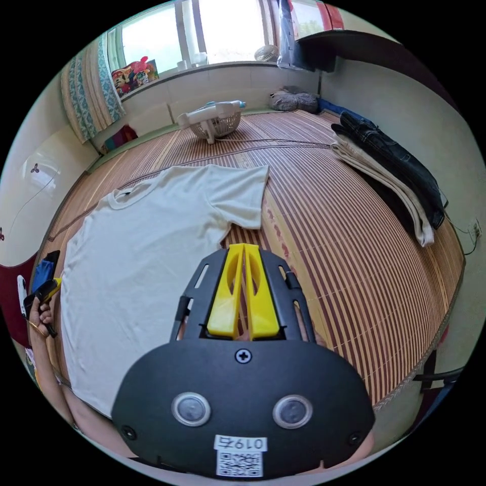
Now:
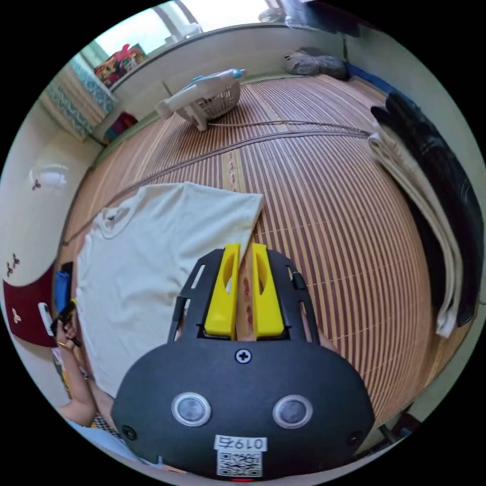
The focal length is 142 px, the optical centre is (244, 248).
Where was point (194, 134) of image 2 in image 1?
[204, 145]
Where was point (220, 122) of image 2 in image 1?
[224, 138]
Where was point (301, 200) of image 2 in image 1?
[294, 174]
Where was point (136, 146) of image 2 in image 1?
[142, 152]
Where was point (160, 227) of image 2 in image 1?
[188, 190]
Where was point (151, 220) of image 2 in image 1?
[177, 188]
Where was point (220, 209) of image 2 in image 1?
[242, 177]
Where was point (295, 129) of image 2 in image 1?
[282, 144]
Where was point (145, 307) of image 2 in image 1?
[167, 248]
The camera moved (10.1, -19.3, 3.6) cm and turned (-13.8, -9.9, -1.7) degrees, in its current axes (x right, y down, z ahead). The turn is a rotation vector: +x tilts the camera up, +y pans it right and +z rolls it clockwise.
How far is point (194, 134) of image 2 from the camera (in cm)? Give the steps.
In image 1: (204, 145)
Lens distortion: too large to triangulate
Depth: about 42.2 cm
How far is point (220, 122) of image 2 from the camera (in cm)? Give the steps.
In image 1: (224, 138)
Lens distortion: too large to triangulate
Depth: about 40.4 cm
